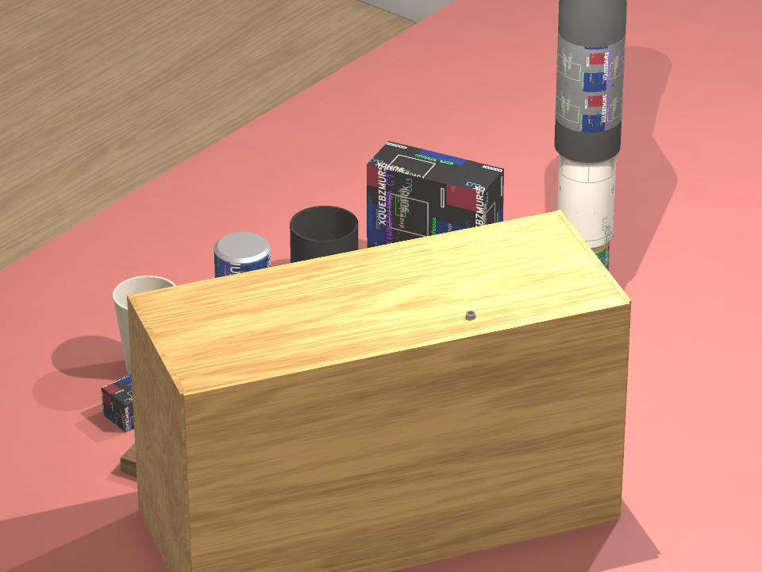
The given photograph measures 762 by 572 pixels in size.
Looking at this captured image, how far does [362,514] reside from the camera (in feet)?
10.92

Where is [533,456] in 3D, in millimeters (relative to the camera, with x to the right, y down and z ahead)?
(162, 181, 3370)

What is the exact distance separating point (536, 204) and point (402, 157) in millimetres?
353

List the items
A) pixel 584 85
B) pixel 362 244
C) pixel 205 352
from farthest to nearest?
pixel 362 244 → pixel 584 85 → pixel 205 352

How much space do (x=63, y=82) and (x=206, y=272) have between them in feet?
6.48

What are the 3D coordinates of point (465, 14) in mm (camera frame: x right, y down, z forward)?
(118, -379, 4433)

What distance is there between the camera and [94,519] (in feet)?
11.36

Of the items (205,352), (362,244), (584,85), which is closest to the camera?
(205,352)

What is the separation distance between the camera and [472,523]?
11.121 ft

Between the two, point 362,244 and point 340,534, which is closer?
point 340,534

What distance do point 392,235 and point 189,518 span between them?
0.60m

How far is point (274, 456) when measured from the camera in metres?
3.25

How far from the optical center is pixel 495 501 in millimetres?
3385

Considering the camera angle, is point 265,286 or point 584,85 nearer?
point 265,286

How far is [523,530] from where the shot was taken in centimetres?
342.0

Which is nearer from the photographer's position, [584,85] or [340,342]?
[340,342]

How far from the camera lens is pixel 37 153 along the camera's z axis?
5571mm

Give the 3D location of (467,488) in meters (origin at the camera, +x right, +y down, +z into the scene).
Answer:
(0.092, 0.215, 3.362)

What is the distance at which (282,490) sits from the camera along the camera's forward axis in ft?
10.75

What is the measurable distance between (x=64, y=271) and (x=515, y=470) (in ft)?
2.51

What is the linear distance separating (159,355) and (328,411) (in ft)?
0.59

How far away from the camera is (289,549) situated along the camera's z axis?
130.71 inches

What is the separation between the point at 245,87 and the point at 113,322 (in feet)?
6.63
